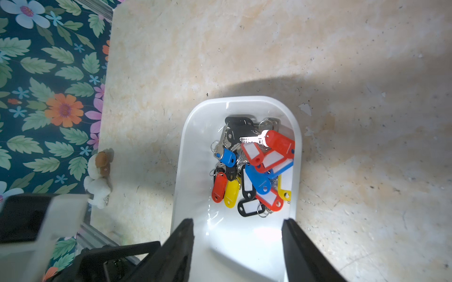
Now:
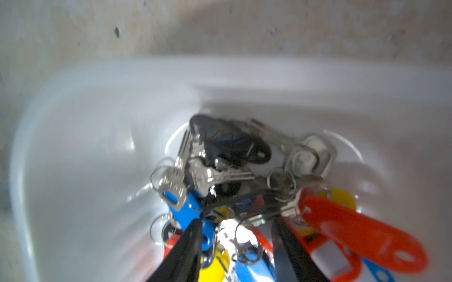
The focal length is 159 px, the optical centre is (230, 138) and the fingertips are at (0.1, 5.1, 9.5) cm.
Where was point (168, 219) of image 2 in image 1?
[216, 165]
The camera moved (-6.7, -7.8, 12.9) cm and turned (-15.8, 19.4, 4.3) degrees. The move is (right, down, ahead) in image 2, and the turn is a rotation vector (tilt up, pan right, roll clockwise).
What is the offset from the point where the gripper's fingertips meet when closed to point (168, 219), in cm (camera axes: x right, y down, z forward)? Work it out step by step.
Same point in image 1: (216, 165)
Lens distortion: small
Corrected for the turn = (216, 165) rotated by (15.8, -19.4, -4.3) degrees = (159, 124)
Shift in y = 124 - 219 = -95 px
Pixels from centre = 124 - 138 = -14 px
Depth = (focal length × move down - pixels from centre × move ahead) / shift = (159 × (-7.8) - (-14) × 12.9) / (-95) = (-1240.2 - (-180.6)) / (-95) = -1059.6 / (-95) = 11.2 cm
Right of the camera ≈ -4.4 cm
Down from the camera ≈ 5.4 cm
Offset = (right, down, depth) - fingertips = (-4.4, 5.4, 11.2) - (0.1, 5.1, 9.5) = (-4.5, 0.3, 1.7) cm
Would the fingertips close on that exact spot? maybe
